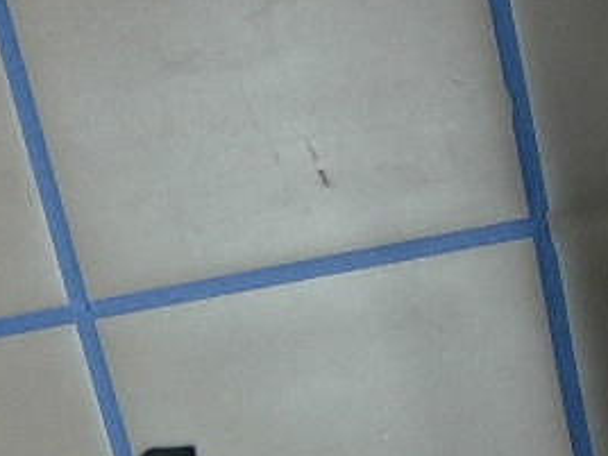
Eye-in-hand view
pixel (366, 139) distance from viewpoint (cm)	52.2
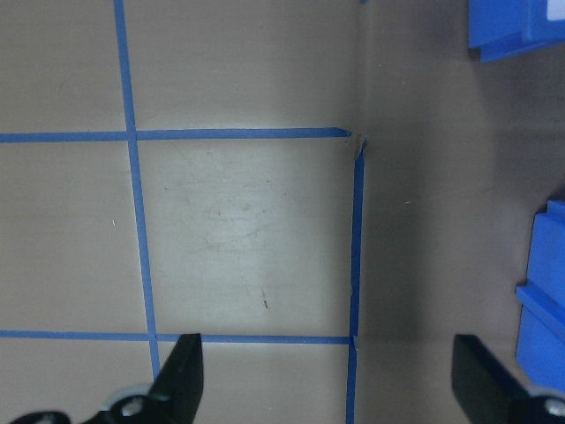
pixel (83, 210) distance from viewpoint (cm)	46.5
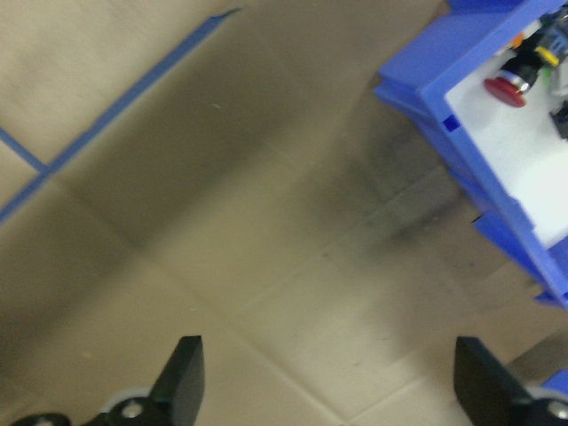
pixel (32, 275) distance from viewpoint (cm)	44.1
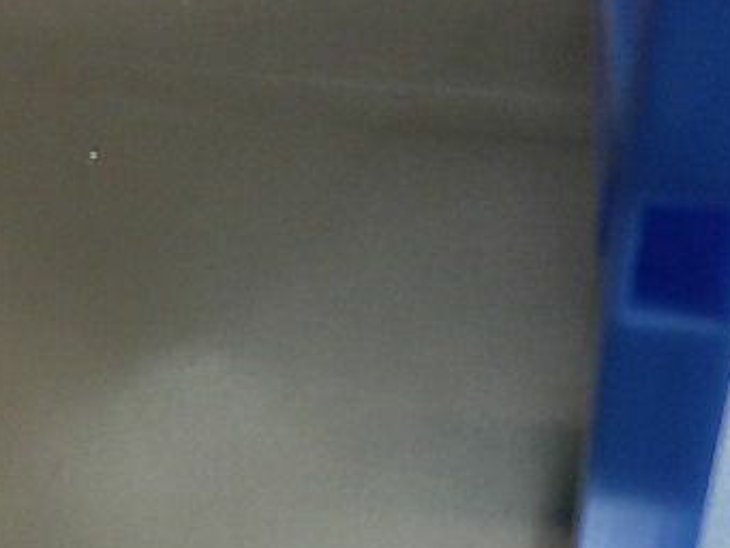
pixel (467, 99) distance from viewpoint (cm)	22.1
